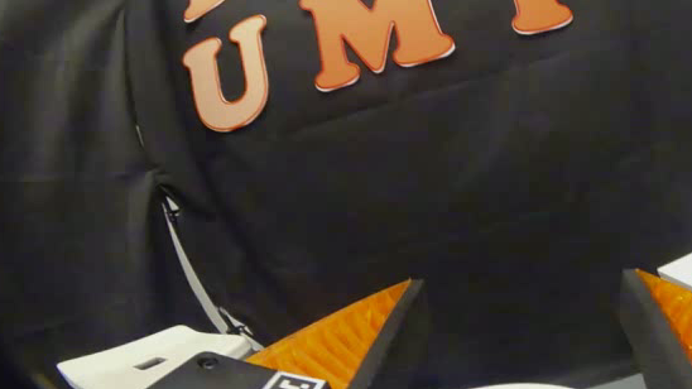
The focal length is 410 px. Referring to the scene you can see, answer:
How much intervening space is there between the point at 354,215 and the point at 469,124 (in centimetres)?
33.1

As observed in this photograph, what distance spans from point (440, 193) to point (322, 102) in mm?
330

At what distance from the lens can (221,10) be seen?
902 millimetres

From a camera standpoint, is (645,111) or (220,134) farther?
(220,134)

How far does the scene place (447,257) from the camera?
855mm

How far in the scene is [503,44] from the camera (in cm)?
72.6

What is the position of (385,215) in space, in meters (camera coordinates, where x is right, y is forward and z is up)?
(0.083, 0.867, -0.049)

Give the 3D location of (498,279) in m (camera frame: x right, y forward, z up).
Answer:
(0.314, 0.841, -0.224)

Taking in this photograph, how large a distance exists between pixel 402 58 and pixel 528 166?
0.364 metres

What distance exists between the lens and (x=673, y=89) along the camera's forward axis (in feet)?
2.086

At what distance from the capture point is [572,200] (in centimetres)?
75.5

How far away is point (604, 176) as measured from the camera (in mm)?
727

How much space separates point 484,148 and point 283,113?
1.465 feet

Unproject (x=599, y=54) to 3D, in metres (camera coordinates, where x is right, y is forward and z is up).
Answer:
(0.509, 0.666, 0.324)

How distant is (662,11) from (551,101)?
0.378 m

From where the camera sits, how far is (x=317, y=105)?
34.03 inches

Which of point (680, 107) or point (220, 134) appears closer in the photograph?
point (680, 107)

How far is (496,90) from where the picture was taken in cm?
74.9

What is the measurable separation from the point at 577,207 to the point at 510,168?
18.0 centimetres

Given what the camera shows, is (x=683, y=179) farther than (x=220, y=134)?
No

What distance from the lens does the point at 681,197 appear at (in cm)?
68.7
